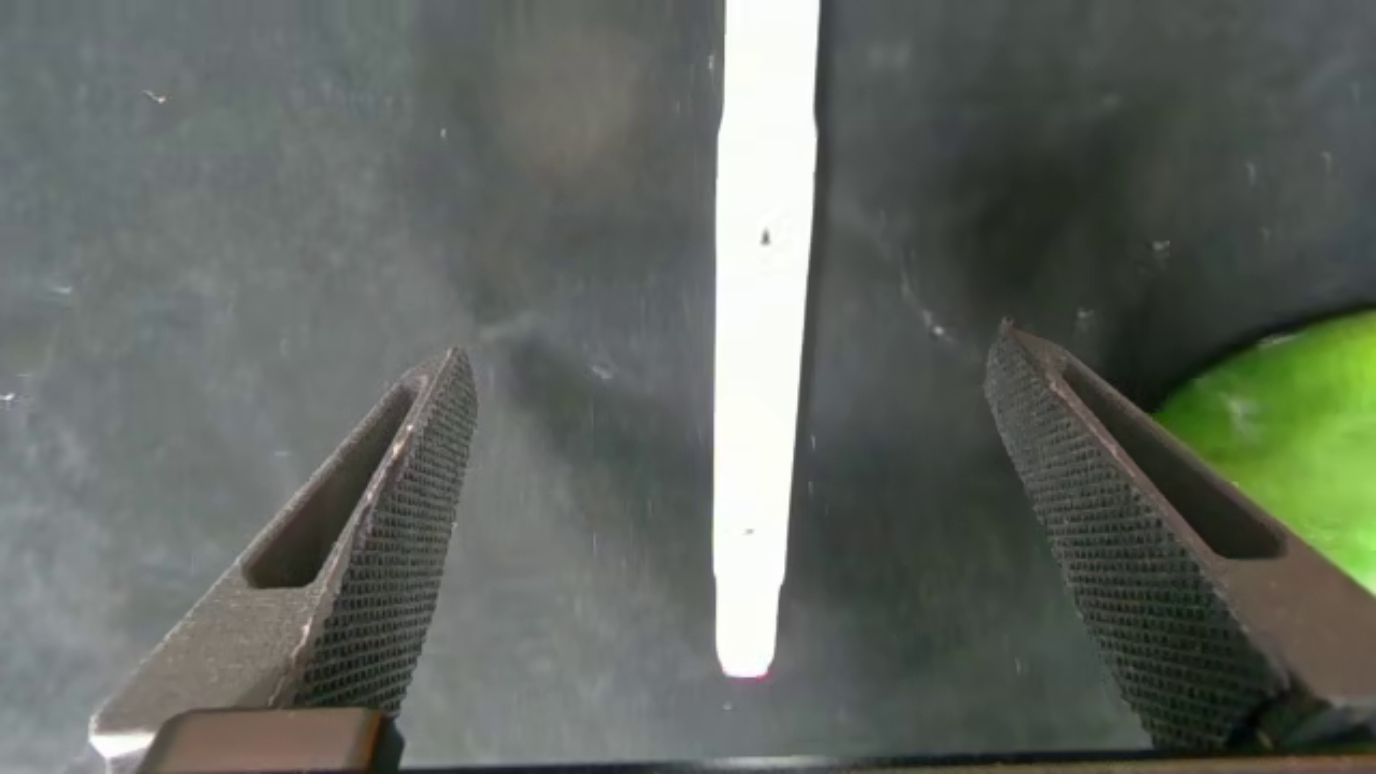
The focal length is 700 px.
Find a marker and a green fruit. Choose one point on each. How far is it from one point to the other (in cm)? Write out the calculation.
Marker: pixel (762, 323), depth: about 13.0 cm
Green fruit: pixel (1291, 431), depth: about 10.3 cm
Gap across the image: about 7.8 cm
Depth gap = 13.0 - 10.3 = 2.7 cm
Total distance = sqrt(gap across the image^2 + depth gap^2) = sqrt(7.8^2 + 2.7^2) = 8.3 cm
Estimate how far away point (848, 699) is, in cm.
18.3
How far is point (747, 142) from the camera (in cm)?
11.7
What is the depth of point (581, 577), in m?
0.17
